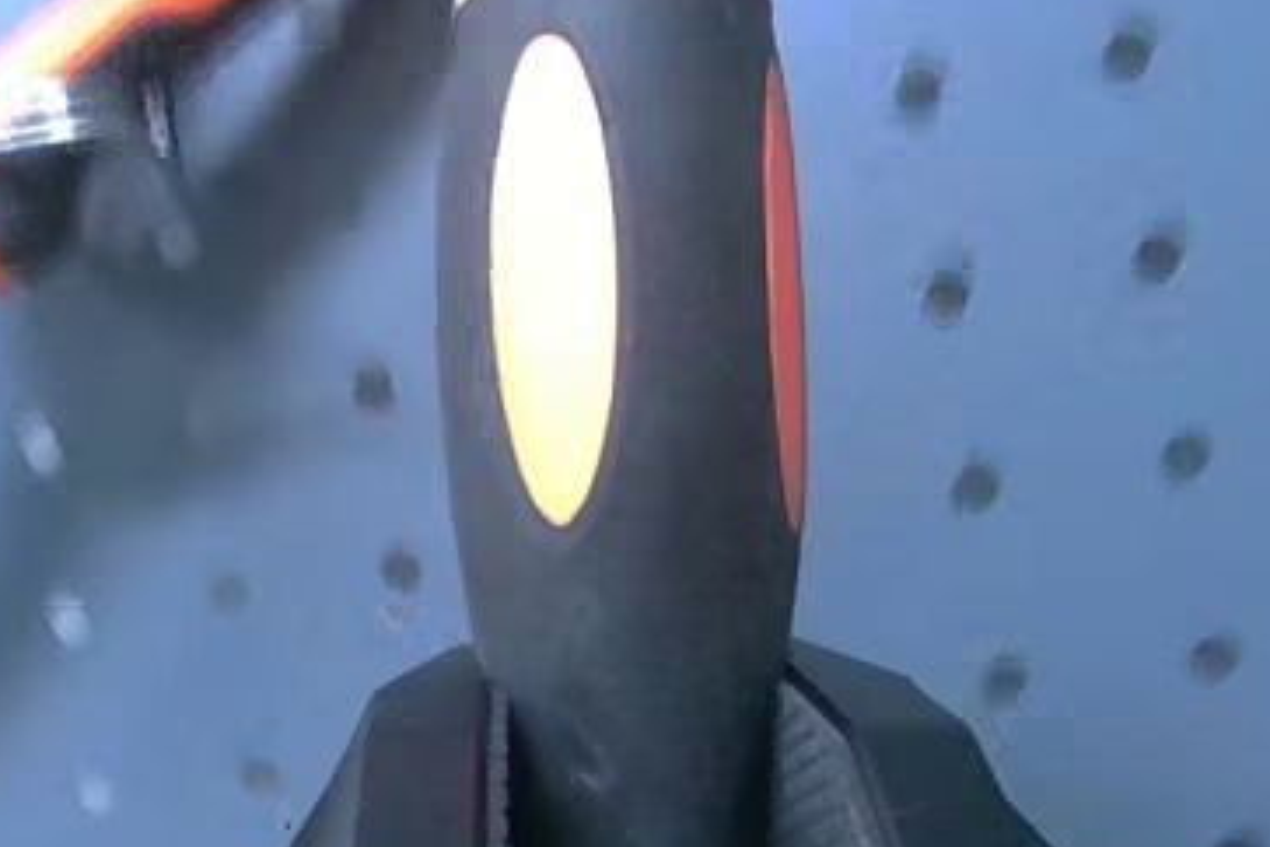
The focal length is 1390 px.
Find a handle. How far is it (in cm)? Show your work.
Location: (621, 243)
Opposite edges: (456, 516), (799, 516)
Span in pixels = 799 - 456 = 343 px
Actual span ≈ 2.1 cm
Depth = focal length · actual span / span in pixels = 1390 · 2.1 / 343 = 8.5 cm
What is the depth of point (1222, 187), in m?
0.161
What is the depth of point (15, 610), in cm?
18.0
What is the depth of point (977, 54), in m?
0.160
